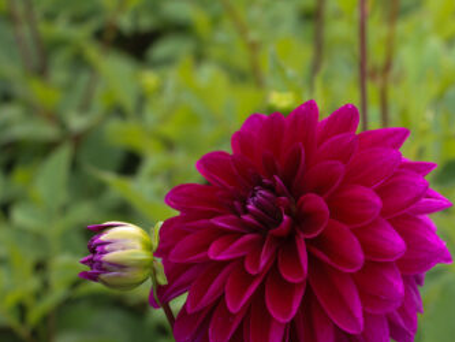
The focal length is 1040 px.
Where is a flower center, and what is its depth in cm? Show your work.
Location: (268, 203)
Endpoints: (252, 216), (284, 188)
Size in the image = sqrt((284 - 252)^2 + (216 - 188)^2) = 43 px
Physical size: about 1.7 cm
Distance from the camera = focal length * physical size / size in the image = 1040 * 1.7 / 43 = 41.1 cm
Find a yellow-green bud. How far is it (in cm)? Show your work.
Location: (118, 256)
Endpoints: (82, 259), (152, 259)
Size in the image = 152 - 82 = 70 px
Physical size: about 2.6 cm
Distance from the camera = focal length * physical size / size in the image = 1040 * 2.6 / 70 = 38.6 cm
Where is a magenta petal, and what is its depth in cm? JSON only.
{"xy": [316, 338], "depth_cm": 37.6}
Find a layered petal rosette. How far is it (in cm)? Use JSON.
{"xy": [301, 249], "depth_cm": 38.2}
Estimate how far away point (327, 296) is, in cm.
37.8
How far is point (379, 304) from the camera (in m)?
0.371
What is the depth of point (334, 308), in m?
0.373
